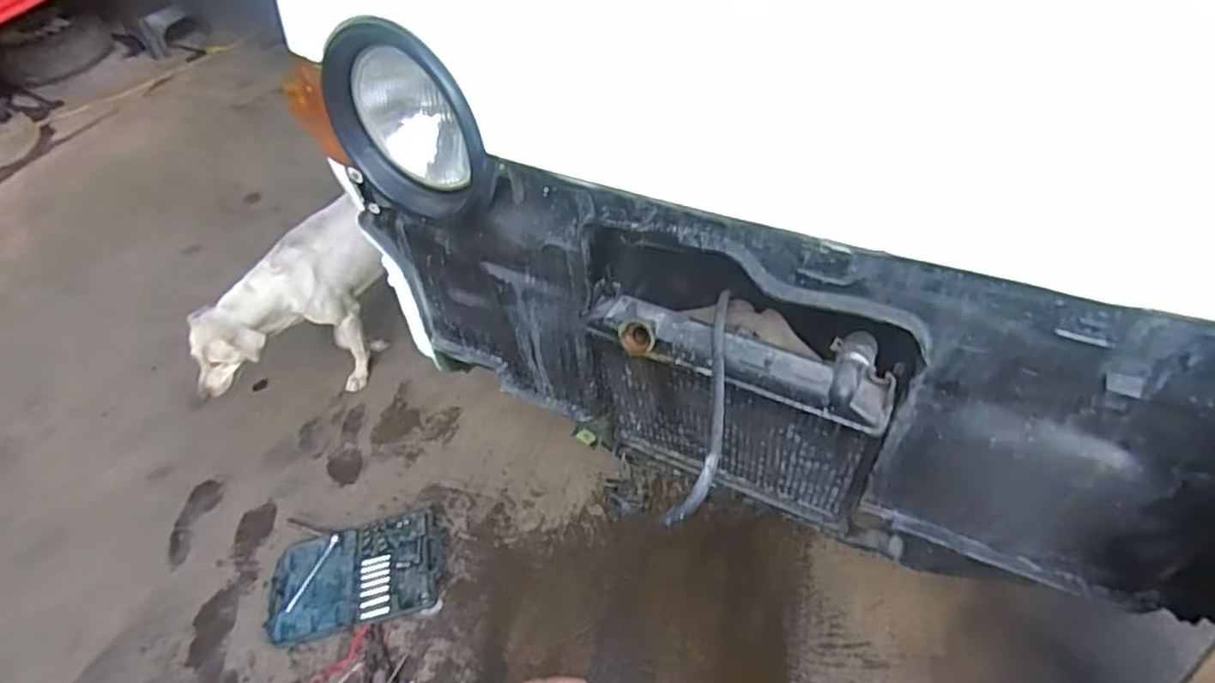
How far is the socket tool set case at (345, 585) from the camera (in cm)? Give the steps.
Opposite edges: (269, 600), (447, 553)
Actual size ≈ 41.6 cm
Size in the image = √((447 - 269)² + (600 - 553)²) = 184 px
Focal length ≈ 680 px
Distance from the camera = focal length · actual size / size in the image = 680 · 41.6 / 184 = 153.7 cm
